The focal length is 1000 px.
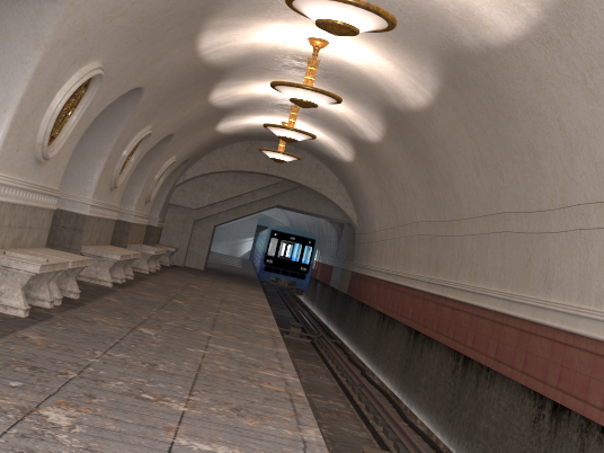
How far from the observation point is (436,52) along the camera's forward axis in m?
11.4

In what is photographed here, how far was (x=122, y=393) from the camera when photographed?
256 inches

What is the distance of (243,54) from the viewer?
579 inches

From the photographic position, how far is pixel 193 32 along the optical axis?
1227 cm

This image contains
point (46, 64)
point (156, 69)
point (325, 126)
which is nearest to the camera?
point (46, 64)

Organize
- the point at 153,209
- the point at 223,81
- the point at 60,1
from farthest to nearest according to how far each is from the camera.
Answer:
the point at 153,209 → the point at 223,81 → the point at 60,1

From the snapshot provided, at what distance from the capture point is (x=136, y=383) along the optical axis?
7.02 metres

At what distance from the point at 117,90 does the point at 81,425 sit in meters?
7.91

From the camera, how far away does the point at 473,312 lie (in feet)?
44.2

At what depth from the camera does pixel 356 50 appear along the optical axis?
1341 cm

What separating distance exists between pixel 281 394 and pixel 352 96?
31.1 feet

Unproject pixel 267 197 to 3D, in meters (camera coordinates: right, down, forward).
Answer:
(-1.03, -0.88, 30.30)

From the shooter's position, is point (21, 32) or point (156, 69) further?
point (156, 69)

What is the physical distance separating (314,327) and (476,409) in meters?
16.8

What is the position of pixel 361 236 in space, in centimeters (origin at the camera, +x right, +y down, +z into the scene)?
(163, 26, 2750)

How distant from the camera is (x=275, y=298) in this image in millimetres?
47117

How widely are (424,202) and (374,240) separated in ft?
23.9

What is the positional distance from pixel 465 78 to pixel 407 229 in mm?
8571

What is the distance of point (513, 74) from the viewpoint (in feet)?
32.5

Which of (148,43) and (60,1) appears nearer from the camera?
(60,1)

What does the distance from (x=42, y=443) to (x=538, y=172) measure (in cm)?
712

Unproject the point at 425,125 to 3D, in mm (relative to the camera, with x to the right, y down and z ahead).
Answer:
(1822, -1489, 14632)
